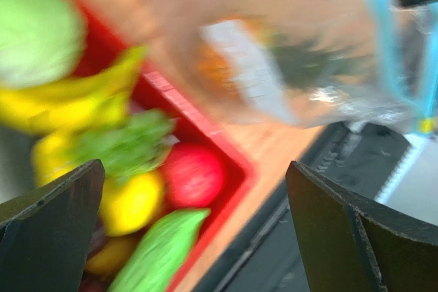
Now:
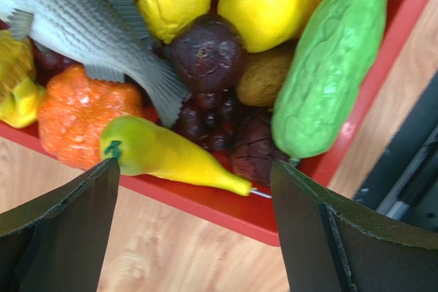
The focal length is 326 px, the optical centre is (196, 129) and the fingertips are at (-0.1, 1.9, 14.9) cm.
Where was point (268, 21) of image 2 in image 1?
[128, 220]
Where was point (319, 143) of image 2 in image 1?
out of view
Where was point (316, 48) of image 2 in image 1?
[152, 251]
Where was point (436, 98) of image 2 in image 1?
[206, 284]
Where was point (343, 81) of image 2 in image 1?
[161, 278]
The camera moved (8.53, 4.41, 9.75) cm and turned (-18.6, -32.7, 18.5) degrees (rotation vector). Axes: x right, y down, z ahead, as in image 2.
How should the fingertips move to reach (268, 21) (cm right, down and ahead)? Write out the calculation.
In image 1: (128, 220)
Lens distortion: small
With the camera's turn undone = (128, 220) rotated by (18.6, 32.7, -18.5) degrees = (334, 99)
Parallax in y = 99 - 21 = 78 px
Pixels from centre = 99 - 129 = -30 px
Depth = (focal length * move down - pixels from centre * move ahead) / parallax = (326 * 4.41 - (-30) * 9.75) / 78 = (1437.66 - (-292.5)) / 78 = 1730.16 / 78 = 22.2 cm
Right of the camera = (x - centre x) * depth / focal length = (268 - 196) * 22.2 / 326 = 4.9 cm
Down from the camera = (y - centre y) * depth / focal length = (21 - 129) * 22.2 / 326 = -7.4 cm
From the fingertips = (right, down, depth) - fingertips = (4.9, -7.4, 22.2) - (-0.1, 1.9, 14.9) = (5.0, -9.3, 7.3) cm
Between the fingers? no
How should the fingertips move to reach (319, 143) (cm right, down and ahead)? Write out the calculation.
In image 1: out of view, so can't triangulate
Depth by eye: about 20.8 cm
Right of the camera = (x - centre x) * depth / focal length = (319 - 196) * 20.8 / 326 = 7.8 cm
Down from the camera = (y - centre y) * depth / focal length = (143 - 129) * 20.8 / 326 = 0.9 cm
From the fingertips = (right, down, depth) - fingertips = (7.8, 0.9, 20.8) - (-0.1, 1.9, 14.9) = (7.9, -1.0, 5.9) cm
Between the fingers? no
